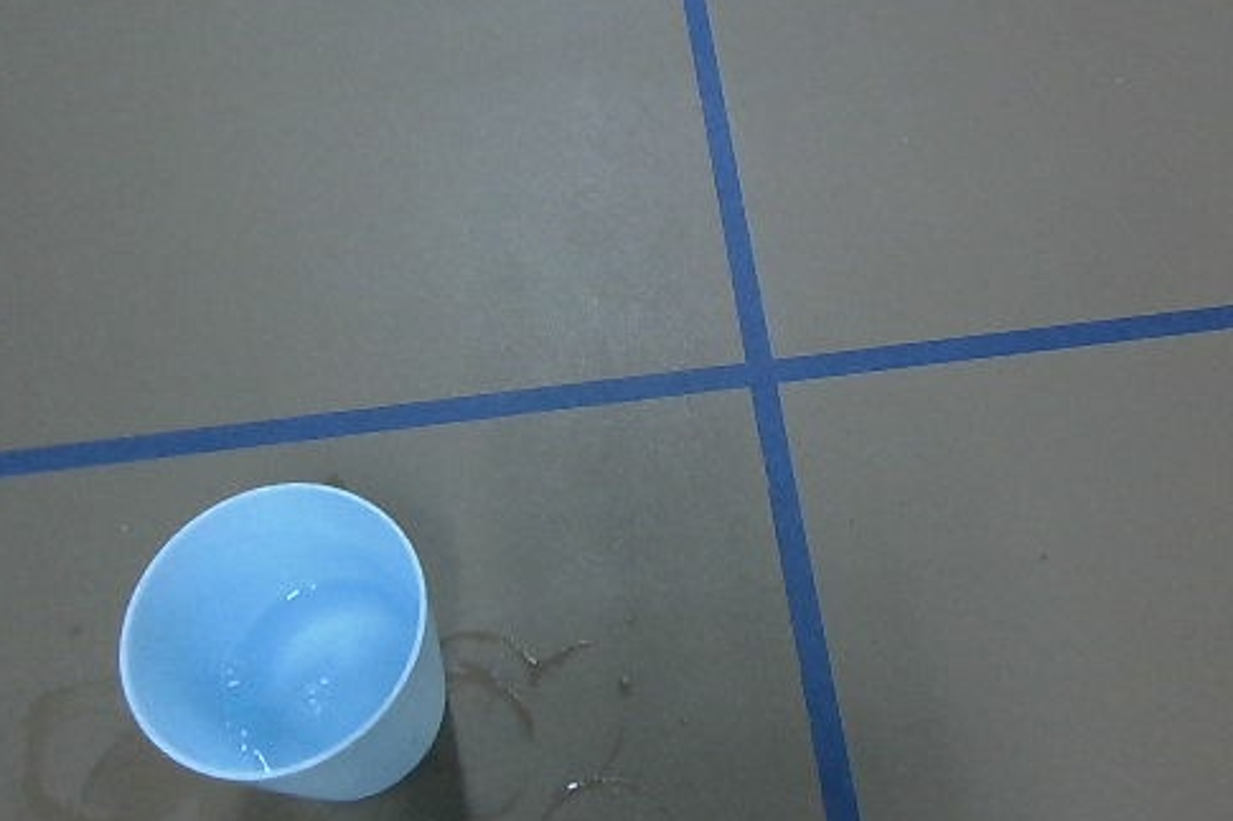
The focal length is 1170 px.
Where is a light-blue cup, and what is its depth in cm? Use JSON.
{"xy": [278, 659], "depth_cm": 36.2}
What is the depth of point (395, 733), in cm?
30.9
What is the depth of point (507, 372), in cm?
43.2
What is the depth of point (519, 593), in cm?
38.9
